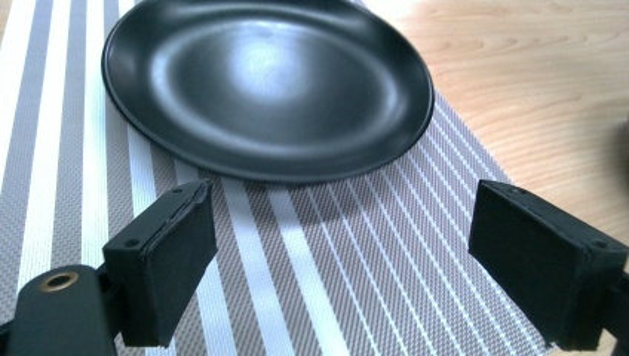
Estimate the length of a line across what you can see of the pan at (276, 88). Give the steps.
True size ≈ 19.4 cm
Opposite edges: (109, 91), (432, 91)
Size in pixels = 432 - 109 = 323 px
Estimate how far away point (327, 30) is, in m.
0.27
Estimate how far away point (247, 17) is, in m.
0.26
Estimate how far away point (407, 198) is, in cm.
19.6
